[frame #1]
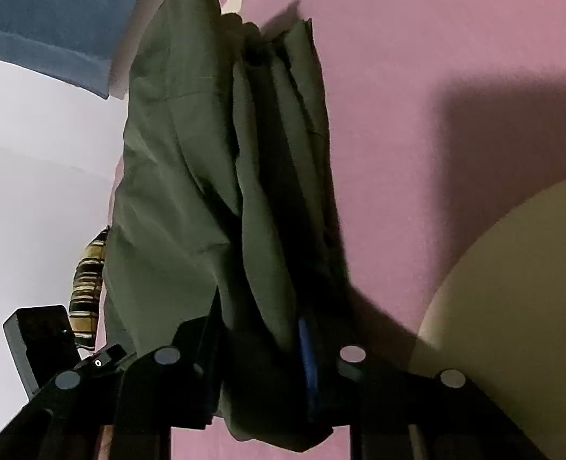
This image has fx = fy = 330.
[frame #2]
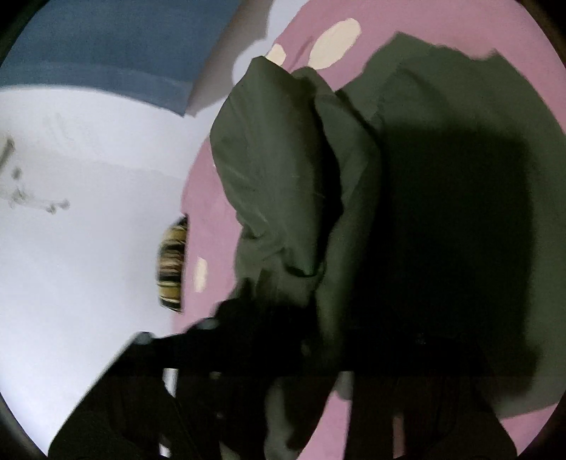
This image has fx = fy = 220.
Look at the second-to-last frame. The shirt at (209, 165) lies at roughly 0.128 metres from the camera.
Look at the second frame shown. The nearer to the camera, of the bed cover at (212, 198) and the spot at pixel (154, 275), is the bed cover at (212, 198).
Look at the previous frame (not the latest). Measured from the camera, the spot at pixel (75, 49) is 0.637 metres away.
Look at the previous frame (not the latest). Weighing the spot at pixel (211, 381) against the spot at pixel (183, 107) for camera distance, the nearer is the spot at pixel (211, 381).
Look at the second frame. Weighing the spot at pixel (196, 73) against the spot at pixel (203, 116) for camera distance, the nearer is the spot at pixel (196, 73).
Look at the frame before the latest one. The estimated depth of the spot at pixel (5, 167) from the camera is 1.090 metres.
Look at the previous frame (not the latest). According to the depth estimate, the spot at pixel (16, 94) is 0.847 metres from the camera.
